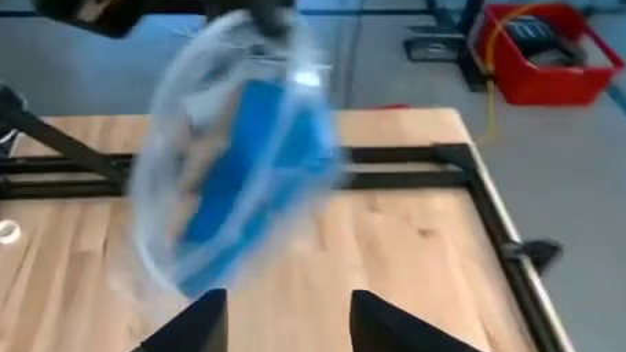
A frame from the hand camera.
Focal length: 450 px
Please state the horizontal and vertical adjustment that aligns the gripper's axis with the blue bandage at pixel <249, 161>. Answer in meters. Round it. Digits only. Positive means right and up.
(-0.01, 0.02)

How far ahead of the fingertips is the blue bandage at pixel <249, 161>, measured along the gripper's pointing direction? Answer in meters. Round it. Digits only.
0.07

